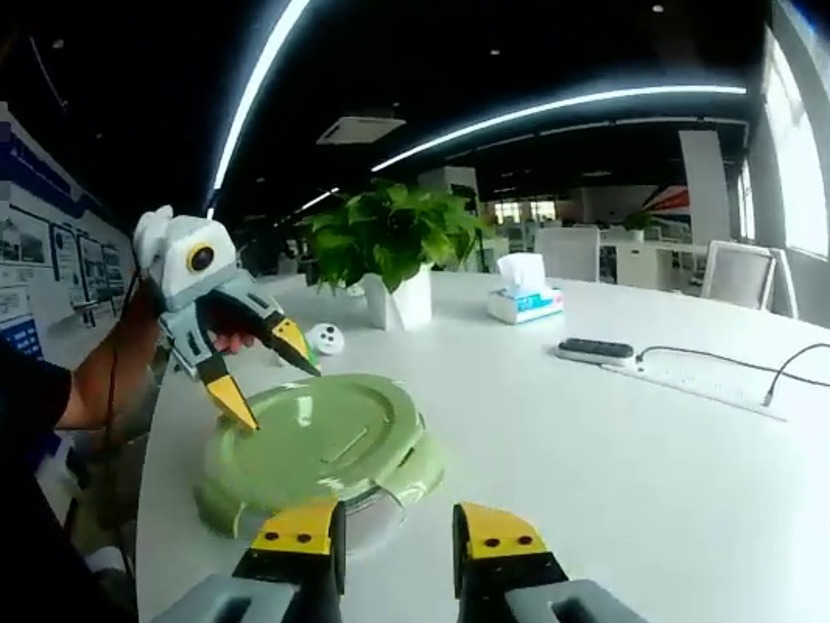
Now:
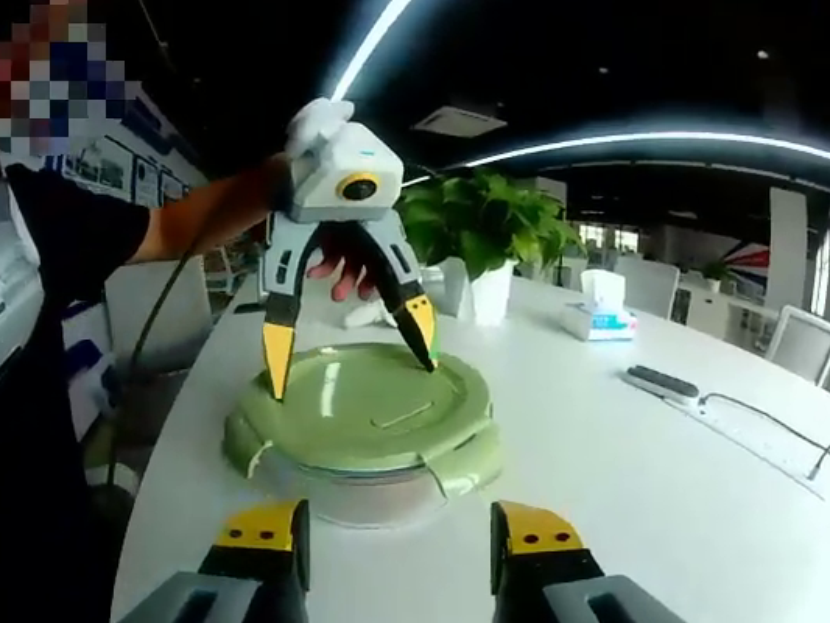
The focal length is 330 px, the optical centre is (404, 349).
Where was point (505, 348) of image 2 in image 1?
[436, 350]
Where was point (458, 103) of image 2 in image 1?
[354, 112]
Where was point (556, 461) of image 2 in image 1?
[502, 454]
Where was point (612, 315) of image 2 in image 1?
[535, 294]
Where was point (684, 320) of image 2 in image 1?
[614, 274]
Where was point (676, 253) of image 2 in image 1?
[595, 211]
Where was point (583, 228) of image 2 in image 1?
[498, 206]
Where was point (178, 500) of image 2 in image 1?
[172, 572]
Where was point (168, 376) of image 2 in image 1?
[130, 444]
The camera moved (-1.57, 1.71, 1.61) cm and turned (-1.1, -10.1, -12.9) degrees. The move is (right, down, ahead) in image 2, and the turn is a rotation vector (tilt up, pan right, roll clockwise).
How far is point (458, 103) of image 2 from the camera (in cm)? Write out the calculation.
Same point in image 1: (354, 112)
Lens distortion: too large to triangulate
Estimated depth ≈ 307.4 cm
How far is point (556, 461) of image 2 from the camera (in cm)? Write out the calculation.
Same point in image 1: (502, 454)
Lens distortion: too large to triangulate
Estimated depth ≈ 24.9 cm
